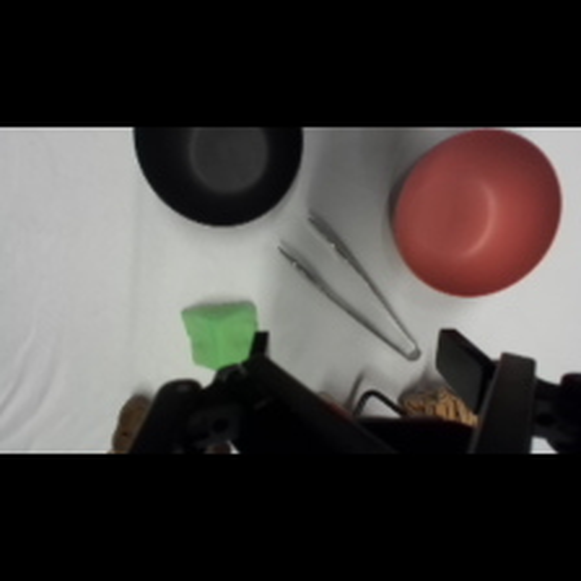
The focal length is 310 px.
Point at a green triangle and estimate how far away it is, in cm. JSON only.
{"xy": [219, 333], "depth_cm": 38.8}
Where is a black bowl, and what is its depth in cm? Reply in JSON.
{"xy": [219, 169], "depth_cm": 38.6}
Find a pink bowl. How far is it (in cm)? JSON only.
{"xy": [478, 211], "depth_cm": 38.4}
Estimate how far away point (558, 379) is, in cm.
43.6
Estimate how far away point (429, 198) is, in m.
0.381
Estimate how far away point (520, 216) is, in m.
0.365
